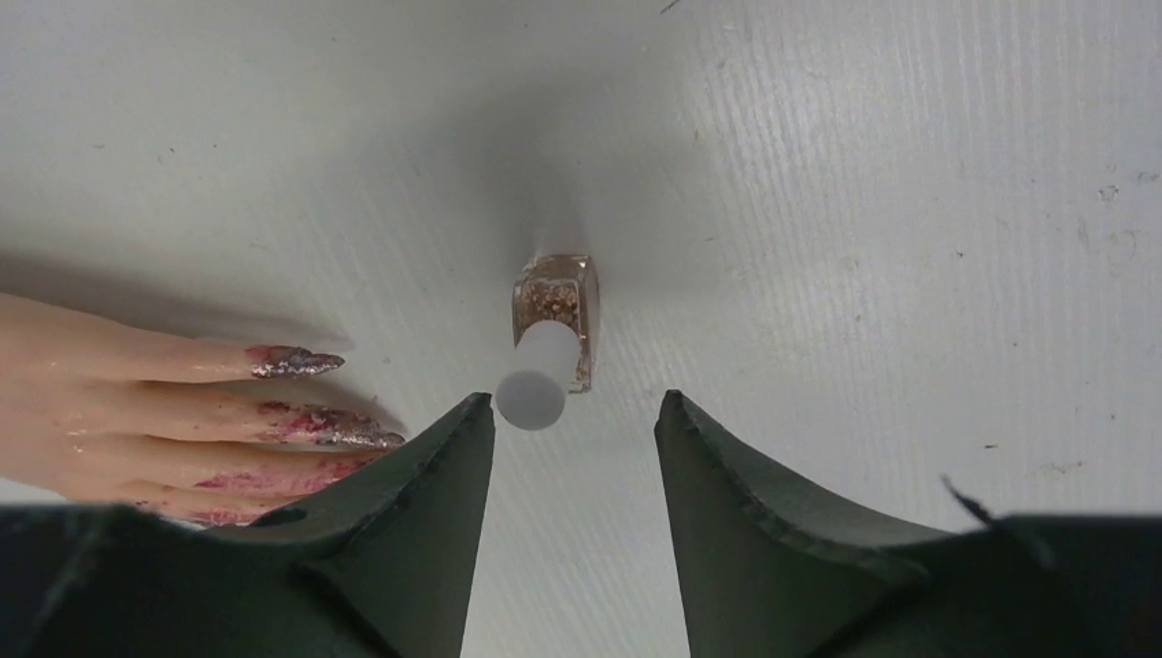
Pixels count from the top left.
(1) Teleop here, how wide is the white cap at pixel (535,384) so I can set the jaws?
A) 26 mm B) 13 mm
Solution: B
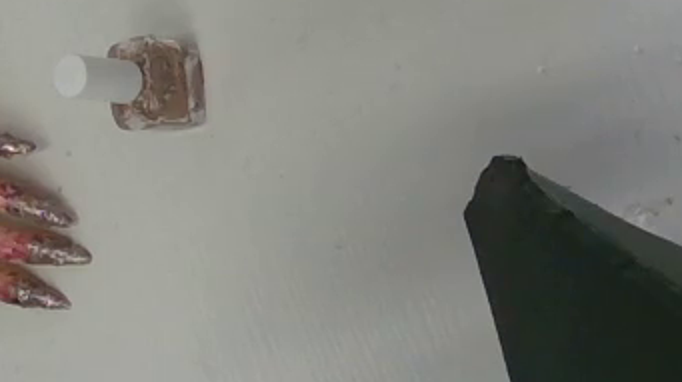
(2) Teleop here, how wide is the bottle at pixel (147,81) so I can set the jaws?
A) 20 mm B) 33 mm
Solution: B
